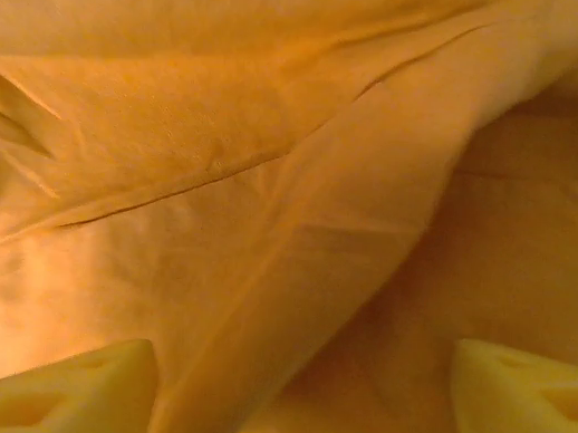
axial distance tip to the t-shirt at (279, 146) = 3 cm
Image up/down needed from the tool axis for the t-shirt at (279, 146) = Up
